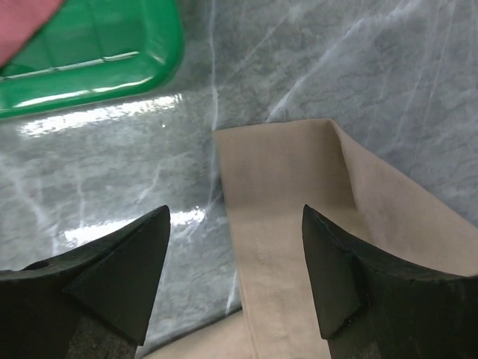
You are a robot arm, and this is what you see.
Along the tool's pointing axis, how far past the tip is the tan cloth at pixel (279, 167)? Reply in plain English. About 3.3 cm along the axis.
How far should the hand move laterally to line up with the green tray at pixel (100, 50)? Reply in plain English. Should be 6.9 cm left.
i need the depth for the green tray
Reply in plain English. It's 14.8 cm away.
What direction, left or right, puts the gripper in line with the tan cloth? Reply in plain English. Confirmed: right.
